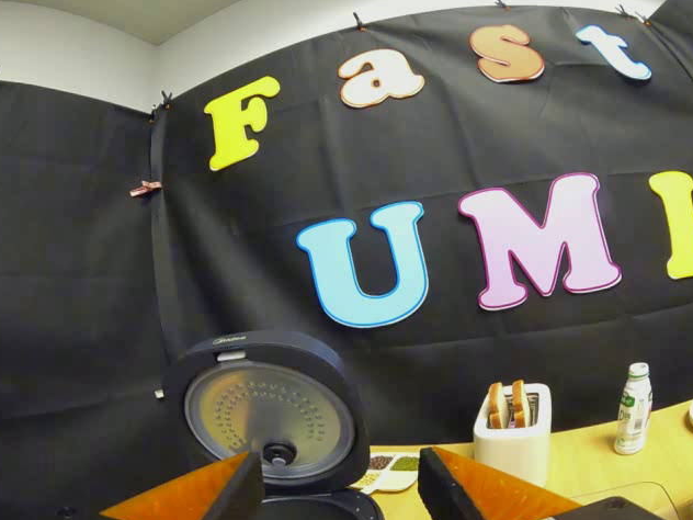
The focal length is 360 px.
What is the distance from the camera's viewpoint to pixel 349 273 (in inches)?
34.67

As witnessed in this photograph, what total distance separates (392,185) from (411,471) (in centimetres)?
75.2

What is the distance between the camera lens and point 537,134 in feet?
2.438

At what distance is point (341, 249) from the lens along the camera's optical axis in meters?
0.891

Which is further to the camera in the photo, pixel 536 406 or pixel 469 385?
pixel 469 385

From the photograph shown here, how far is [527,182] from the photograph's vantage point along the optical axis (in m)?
0.748

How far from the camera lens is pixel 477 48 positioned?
78.5 centimetres

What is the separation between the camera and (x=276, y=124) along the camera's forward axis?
0.973m

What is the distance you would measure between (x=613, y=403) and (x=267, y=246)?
1039mm

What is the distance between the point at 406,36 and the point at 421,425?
4.157ft

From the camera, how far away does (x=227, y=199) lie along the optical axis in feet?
3.259

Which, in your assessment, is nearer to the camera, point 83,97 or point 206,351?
point 206,351

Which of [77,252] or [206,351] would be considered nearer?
[206,351]

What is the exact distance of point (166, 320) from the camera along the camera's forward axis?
39.53 inches

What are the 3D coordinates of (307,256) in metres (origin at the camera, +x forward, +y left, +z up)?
(0.917, 0.102, 0.012)

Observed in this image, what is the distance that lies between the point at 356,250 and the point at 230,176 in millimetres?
471

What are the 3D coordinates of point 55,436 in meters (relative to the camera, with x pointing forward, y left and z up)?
(0.541, 0.733, -0.479)

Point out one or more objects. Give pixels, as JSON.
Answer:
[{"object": "yellow table", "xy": [611, 463]}]
